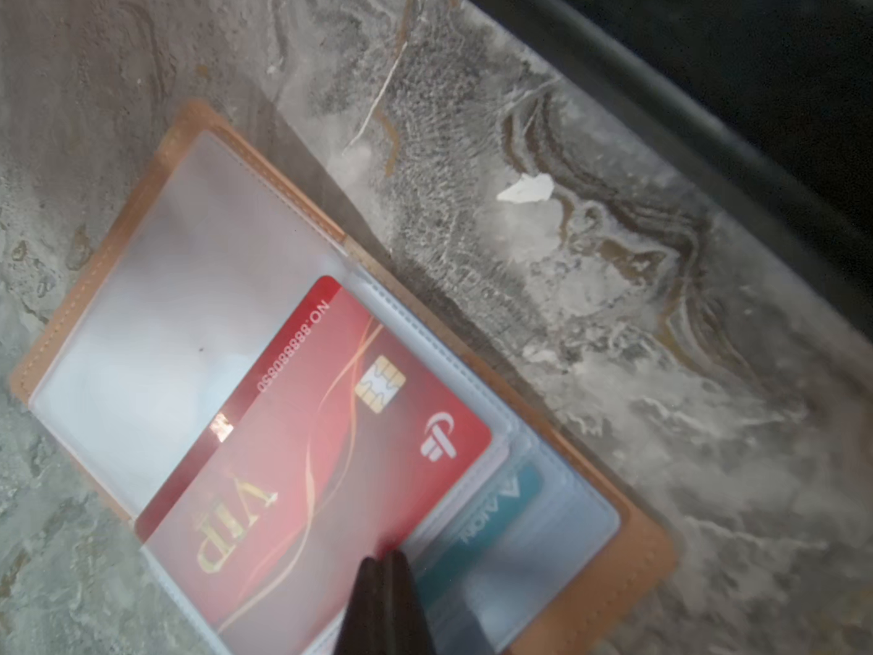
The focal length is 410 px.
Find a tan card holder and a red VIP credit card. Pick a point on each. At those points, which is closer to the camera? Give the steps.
Tan card holder: at (66, 377), depth ≈ 12.2 cm
Red VIP credit card: at (350, 439), depth ≈ 9.9 cm
Depths: 9.9 < 12.2
Closer: red VIP credit card
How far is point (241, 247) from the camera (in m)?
0.111
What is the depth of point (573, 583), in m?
0.089
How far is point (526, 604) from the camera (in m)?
0.089
